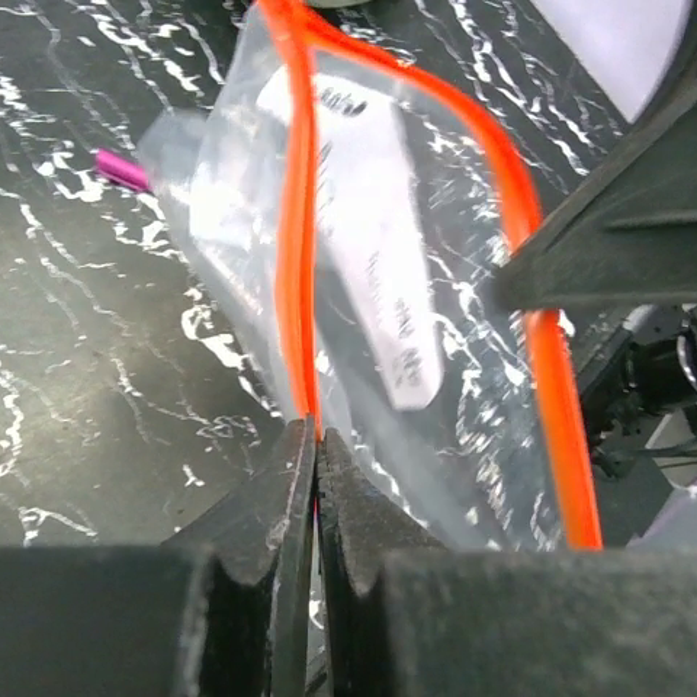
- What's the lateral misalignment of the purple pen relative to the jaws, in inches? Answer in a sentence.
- Measured sideways from the fingers, the position of the purple pen is 5.4 in left.
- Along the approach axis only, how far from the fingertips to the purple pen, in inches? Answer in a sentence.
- Along where the gripper points, the separation between its tips and the purple pen is 10.8 in.
